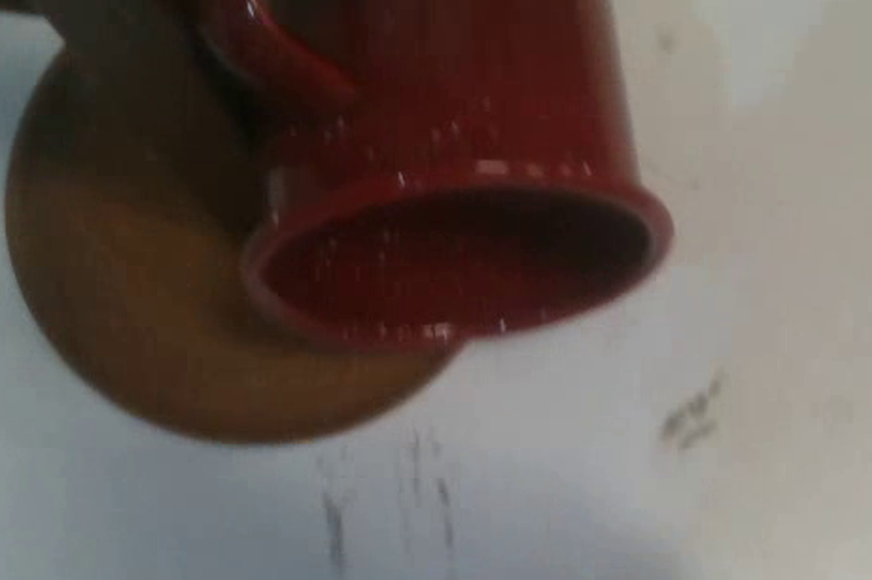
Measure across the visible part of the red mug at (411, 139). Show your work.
Actual size: about 8.0 cm
Edges: (267, 165), (624, 101)
Size in the image = sqrt((624 - 267)^2 + (165 - 101)^2) = 363 px
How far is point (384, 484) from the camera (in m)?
0.35
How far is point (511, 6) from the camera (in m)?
0.24
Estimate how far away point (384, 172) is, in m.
0.23
